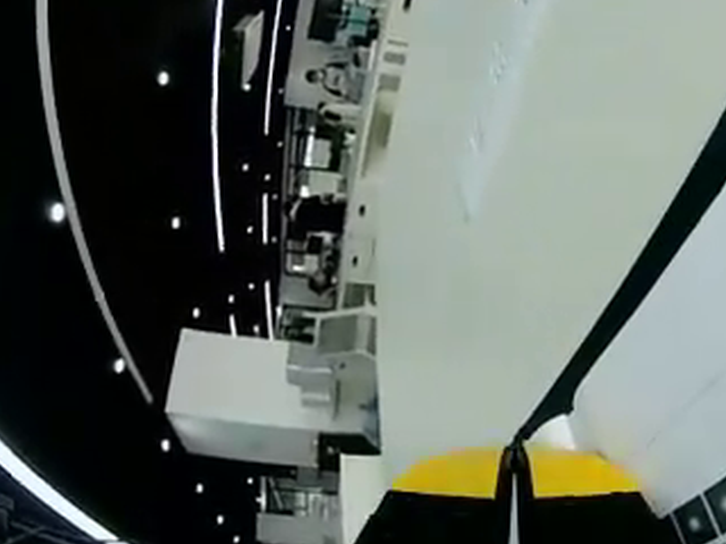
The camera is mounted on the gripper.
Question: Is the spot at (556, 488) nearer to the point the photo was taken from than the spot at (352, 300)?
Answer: yep

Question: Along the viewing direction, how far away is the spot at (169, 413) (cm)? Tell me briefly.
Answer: Depth: 421cm.

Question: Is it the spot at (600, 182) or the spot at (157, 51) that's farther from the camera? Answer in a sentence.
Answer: The spot at (157, 51) is more distant.

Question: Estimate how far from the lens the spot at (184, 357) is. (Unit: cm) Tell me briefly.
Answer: About 461cm from the camera.

